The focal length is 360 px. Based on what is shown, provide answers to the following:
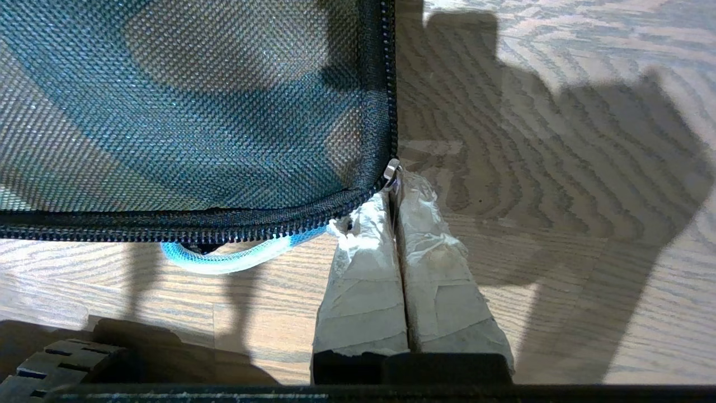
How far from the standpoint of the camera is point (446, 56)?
25.4cm

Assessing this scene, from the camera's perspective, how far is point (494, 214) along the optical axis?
0.302 metres

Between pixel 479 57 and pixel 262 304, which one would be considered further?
pixel 262 304

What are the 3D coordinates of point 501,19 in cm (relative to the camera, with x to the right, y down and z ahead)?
(9.7, -12.6, 24.6)

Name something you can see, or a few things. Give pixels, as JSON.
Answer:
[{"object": "metal zipper slider", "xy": [391, 169]}]

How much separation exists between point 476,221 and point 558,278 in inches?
3.93

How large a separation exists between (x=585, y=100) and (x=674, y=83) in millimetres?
63

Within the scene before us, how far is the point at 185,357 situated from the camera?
1.243 ft

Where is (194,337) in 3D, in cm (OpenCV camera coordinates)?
(-16.9, 13.7, 36.7)

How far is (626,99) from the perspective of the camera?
26.4 cm

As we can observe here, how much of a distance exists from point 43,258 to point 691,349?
632mm

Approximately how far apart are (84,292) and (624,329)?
1.726 ft

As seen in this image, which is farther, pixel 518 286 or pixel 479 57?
pixel 518 286

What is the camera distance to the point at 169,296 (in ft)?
1.135

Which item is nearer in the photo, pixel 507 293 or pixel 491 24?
pixel 491 24

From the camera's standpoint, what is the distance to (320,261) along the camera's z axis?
32.4 cm

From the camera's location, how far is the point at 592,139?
0.276 meters

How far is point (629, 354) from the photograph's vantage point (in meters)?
0.361
